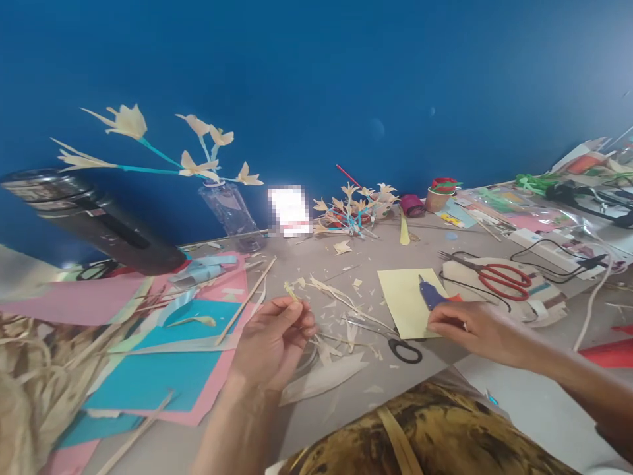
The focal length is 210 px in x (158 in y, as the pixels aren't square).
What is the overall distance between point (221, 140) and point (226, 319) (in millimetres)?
362

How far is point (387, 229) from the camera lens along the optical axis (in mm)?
556

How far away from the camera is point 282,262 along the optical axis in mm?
489

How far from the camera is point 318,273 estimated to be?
0.452 meters

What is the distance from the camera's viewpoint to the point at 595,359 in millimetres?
555

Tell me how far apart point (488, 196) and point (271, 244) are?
2.475 feet

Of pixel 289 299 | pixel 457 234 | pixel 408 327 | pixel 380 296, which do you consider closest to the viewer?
pixel 289 299

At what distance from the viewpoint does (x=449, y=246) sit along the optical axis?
19.08 inches

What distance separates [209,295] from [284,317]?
0.779 ft

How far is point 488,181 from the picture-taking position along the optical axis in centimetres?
71.3

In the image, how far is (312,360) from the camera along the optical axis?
318 mm

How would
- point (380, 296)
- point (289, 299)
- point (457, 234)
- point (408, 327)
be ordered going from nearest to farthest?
point (289, 299) → point (408, 327) → point (380, 296) → point (457, 234)

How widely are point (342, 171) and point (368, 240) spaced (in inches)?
9.13

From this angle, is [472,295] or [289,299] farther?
[472,295]

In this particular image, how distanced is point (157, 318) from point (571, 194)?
1.210 meters

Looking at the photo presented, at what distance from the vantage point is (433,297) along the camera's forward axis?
1.208ft

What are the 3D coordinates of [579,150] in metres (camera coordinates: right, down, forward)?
(0.996, -0.444, 0.625)

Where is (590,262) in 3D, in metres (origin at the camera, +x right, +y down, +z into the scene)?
(0.590, 0.074, 0.353)

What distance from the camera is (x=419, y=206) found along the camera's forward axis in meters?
0.564

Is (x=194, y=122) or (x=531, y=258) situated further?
(x=531, y=258)

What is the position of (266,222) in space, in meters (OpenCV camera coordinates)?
(-0.105, -0.045, 0.486)

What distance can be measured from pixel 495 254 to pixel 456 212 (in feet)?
0.725
